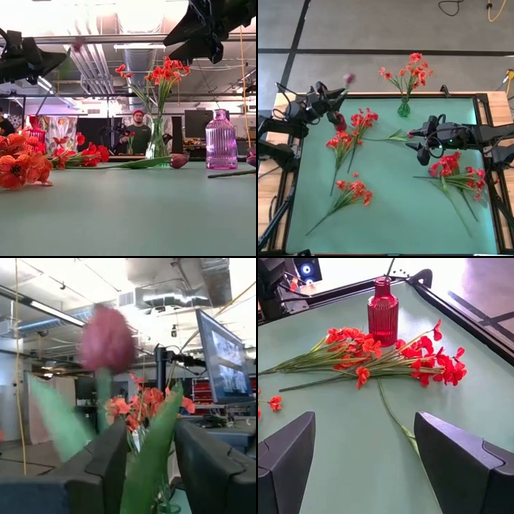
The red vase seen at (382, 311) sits 17.1 inches from the camera.
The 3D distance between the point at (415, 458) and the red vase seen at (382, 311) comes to 10.4 inches.
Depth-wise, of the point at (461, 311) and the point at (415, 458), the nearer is the point at (415, 458).
